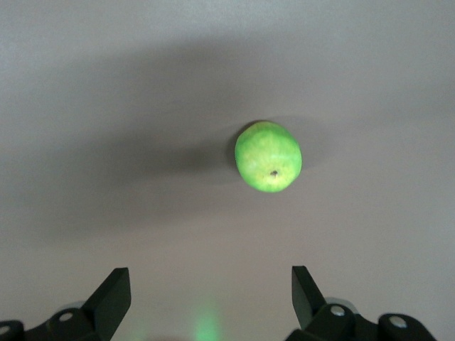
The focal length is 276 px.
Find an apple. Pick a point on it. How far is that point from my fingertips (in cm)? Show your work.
Where the fingertips would meet: at (211, 271), depth ≈ 16.4 cm
Apple: at (268, 156), depth ≈ 30.1 cm
Ahead = object depth - fingertip depth = 30.1 - 16.4 = 13.7 cm
Right of the fingertips ≈ 5.4 cm
Down from the fingertips ≈ -7.6 cm
Total distance = √(ahead² + right² + down²) = √(13.7² + 5.4² + (-7.6)²) = 16.6 cm
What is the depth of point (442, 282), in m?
0.511
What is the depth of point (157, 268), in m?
0.467
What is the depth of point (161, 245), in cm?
44.2
